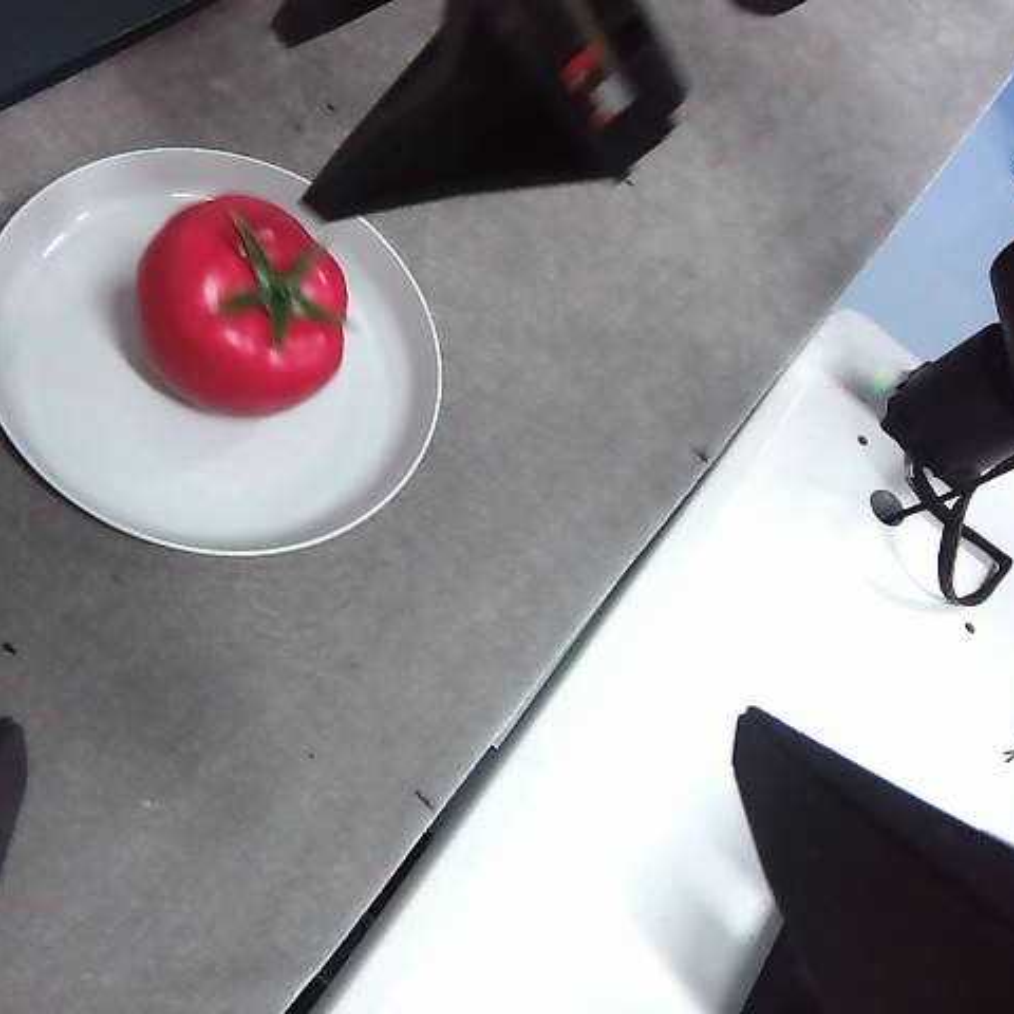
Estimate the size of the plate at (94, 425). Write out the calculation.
Actual span: about 18.8 cm
Opposite edges: (11, 219), (399, 487)
Span in the image = sqrt((399 - 11)^2 + (487 - 219)^2) = 472 px
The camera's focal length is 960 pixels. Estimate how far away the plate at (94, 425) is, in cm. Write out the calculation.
Distance = focal length * actual span / span in the image = 960 * 18.8 / 472 = 38.2 cm
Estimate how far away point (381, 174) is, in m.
0.24
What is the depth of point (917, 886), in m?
0.09
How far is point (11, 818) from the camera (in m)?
0.12
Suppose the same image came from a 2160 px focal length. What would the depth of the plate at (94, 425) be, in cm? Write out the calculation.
Distance = focal length * actual span / span in the image = 2160 * 18.8 / 472 = 86.0 cm
